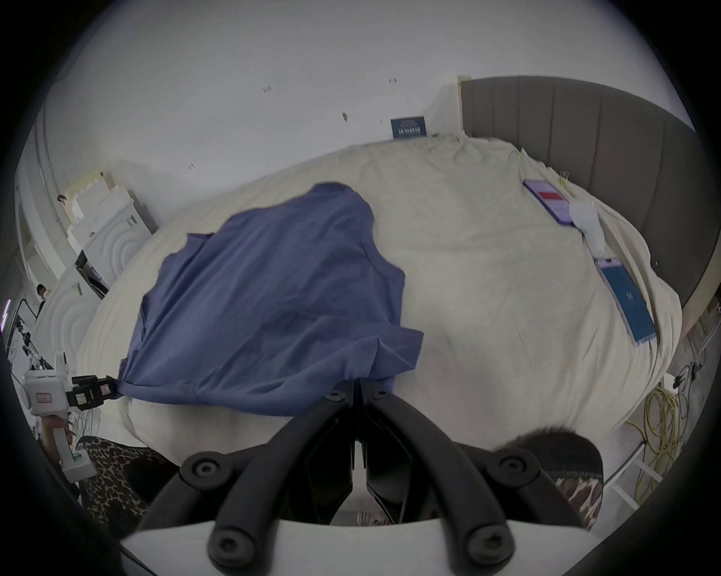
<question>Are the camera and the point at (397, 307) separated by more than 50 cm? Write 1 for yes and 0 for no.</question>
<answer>0</answer>
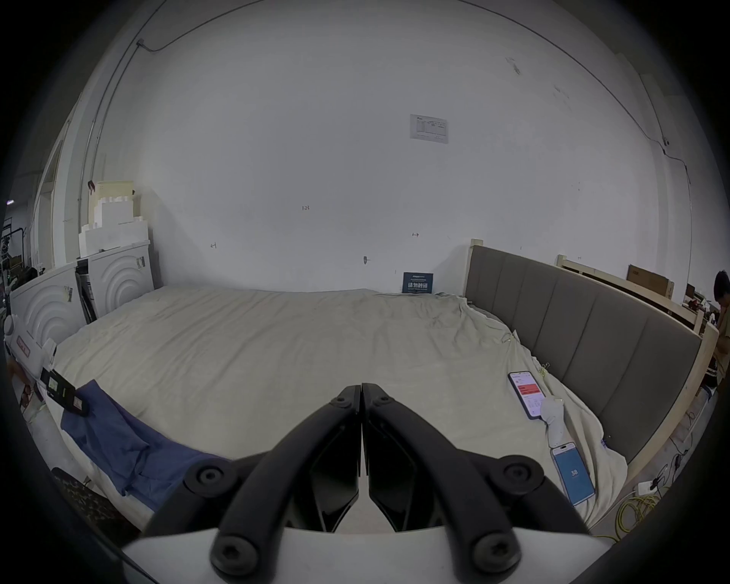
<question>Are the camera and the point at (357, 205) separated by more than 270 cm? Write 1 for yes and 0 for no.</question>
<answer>0</answer>
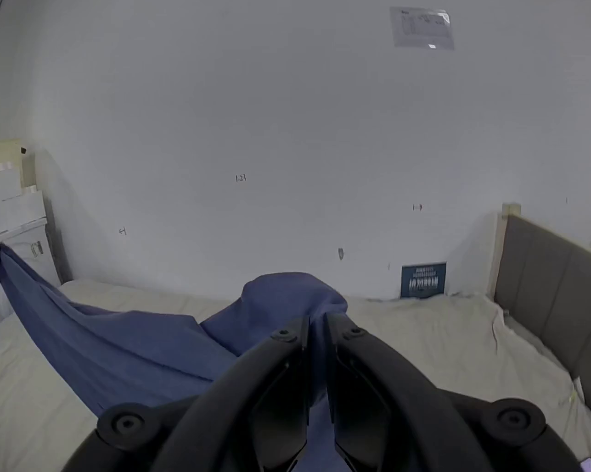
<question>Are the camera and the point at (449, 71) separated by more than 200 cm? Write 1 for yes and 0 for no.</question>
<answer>0</answer>
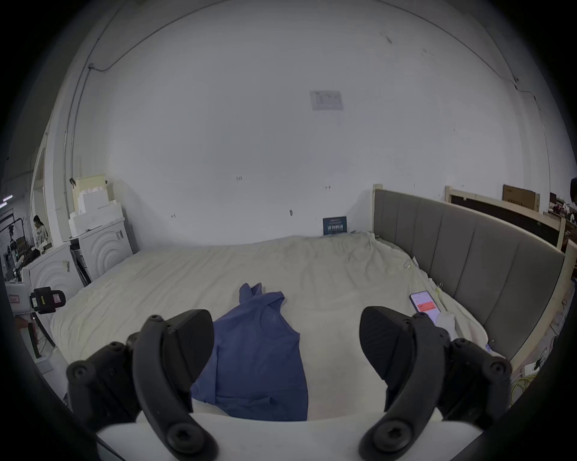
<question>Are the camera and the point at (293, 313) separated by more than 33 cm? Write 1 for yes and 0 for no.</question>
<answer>1</answer>
